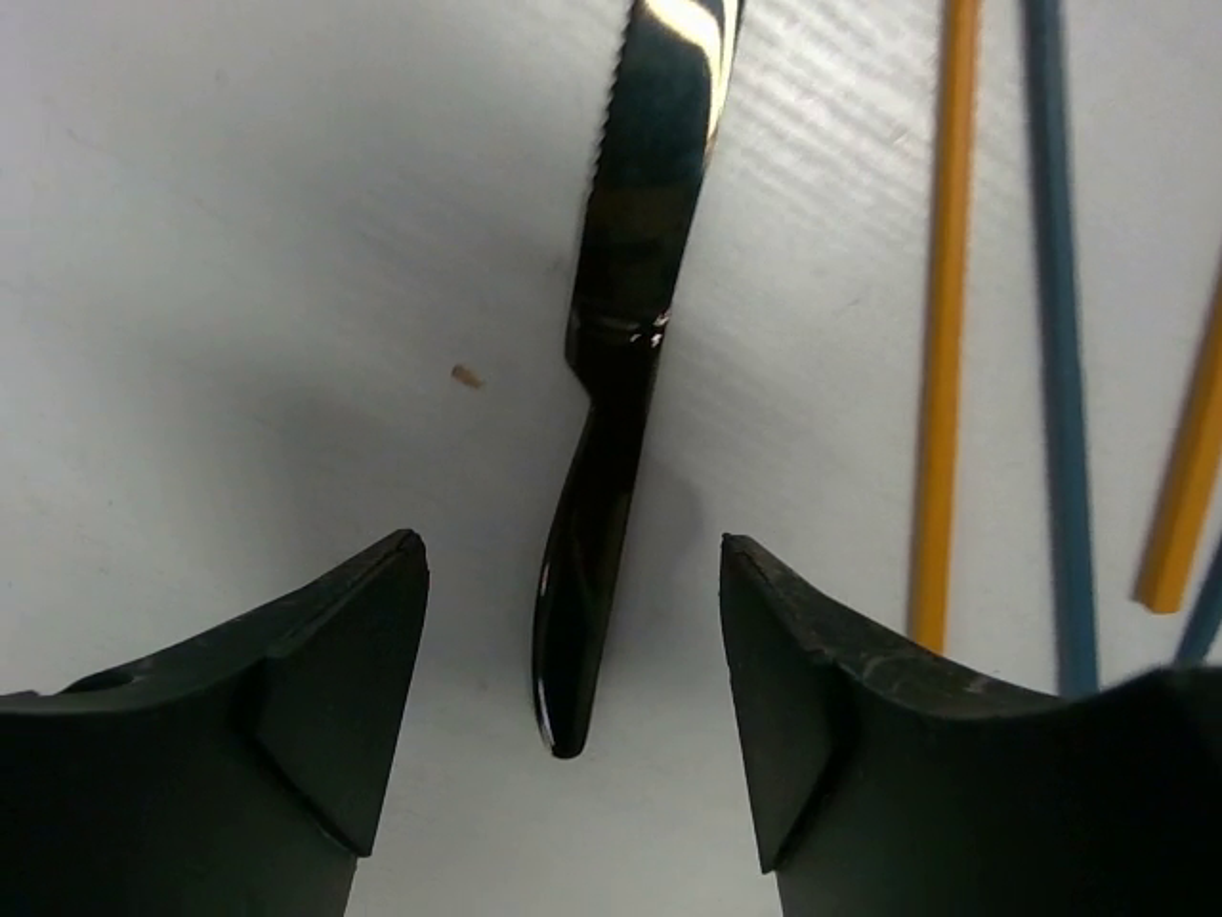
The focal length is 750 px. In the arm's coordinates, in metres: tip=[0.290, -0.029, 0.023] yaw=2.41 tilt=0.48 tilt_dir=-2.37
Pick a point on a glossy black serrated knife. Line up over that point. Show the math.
Glossy black serrated knife: pixel (673, 77)
Where the gripper would land: (570, 513)
Gap right in the image ≈ 0.019 m
Gap up in the image ≈ 0.085 m
Image right, in the arm's axes = (cos(yaw), sin(yaw)) = (cos(2.41), sin(2.41)) = (-0.744, 0.668)
Image up, in the arm's axes = (-sin(yaw), cos(yaw)) = (-0.668, -0.744)
Move = gap right × image right + gap up × image up = 0.019 × (-0.744, 0.668) + 0.085 × (-0.668, -0.744) = (-0.071, -0.051) m
Target = tip + move = (0.290, -0.029) + (-0.071, -0.051) = (0.219, -0.080) m
Distance to move = √((-0.071)² + (-0.051)²) = 0.087 m
Lined up already (within 0.02 m)? 0.087 ≥ 0.02, so no
